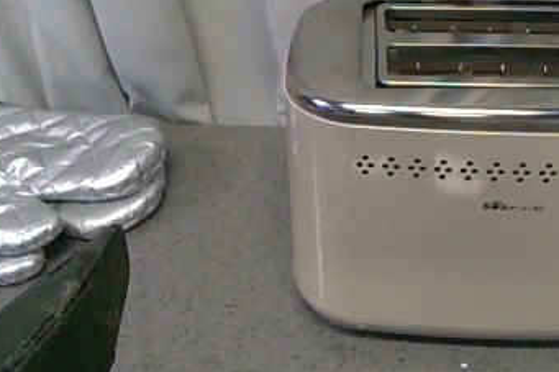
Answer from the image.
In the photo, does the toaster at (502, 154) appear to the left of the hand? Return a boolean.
False
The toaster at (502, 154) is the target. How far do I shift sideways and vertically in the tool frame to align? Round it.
Right by 8 cm / down by 12 cm.
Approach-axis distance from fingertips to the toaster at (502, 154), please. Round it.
Around 19 cm.
